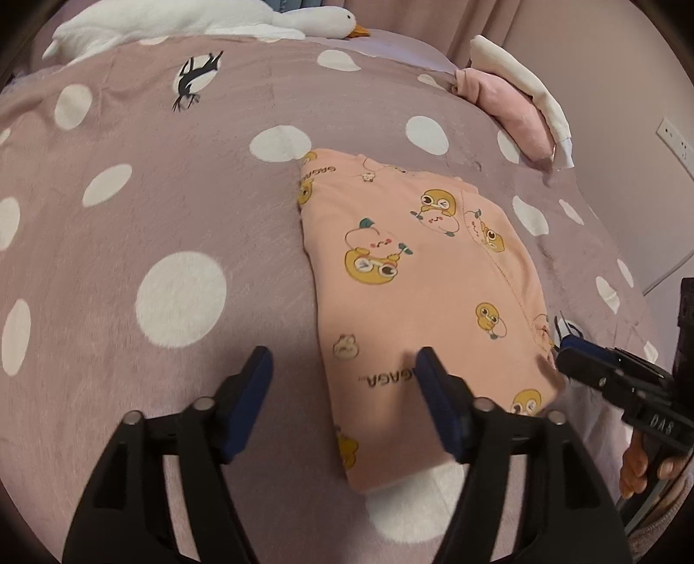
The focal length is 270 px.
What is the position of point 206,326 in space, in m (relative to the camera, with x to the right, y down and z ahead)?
(-0.085, 0.026, 0.143)

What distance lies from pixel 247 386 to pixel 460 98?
0.50m

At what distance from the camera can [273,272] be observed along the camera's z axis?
17.3cm

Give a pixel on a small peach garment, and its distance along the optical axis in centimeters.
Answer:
[416,277], 16.4 centimeters

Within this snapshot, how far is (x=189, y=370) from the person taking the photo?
0.411 feet

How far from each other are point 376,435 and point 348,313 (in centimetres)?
6.7

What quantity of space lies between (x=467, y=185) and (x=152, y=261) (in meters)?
0.28

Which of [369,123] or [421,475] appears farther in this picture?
[369,123]

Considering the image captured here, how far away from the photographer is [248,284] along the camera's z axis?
16.5cm

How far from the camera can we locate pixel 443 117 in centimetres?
32.8

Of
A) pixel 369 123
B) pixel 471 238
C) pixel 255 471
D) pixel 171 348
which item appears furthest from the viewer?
pixel 369 123

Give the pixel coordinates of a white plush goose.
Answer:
(182, 21)

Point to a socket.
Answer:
[674, 139]

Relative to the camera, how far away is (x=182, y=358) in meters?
0.13

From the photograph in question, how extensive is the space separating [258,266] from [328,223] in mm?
56

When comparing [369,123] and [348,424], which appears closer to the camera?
[348,424]

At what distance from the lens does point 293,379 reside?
0.14 meters

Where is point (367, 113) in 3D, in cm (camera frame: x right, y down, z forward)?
(2.6, -22.1, 29.4)

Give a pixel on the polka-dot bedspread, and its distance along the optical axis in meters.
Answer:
(165, 226), 0.173 meters

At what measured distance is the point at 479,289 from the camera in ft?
0.56

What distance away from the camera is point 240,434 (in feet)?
0.23
